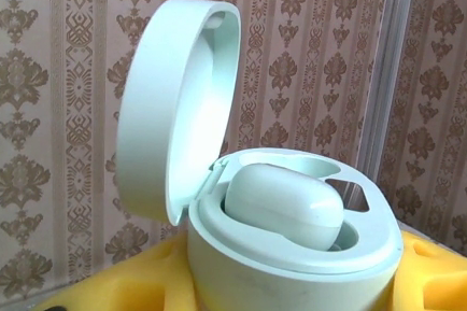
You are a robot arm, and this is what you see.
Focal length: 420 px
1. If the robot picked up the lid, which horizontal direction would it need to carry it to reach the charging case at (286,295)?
Right
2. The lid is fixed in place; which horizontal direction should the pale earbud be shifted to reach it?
Left
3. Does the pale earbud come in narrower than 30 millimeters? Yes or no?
Yes
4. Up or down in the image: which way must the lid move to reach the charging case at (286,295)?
Down
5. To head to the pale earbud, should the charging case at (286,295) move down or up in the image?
Up
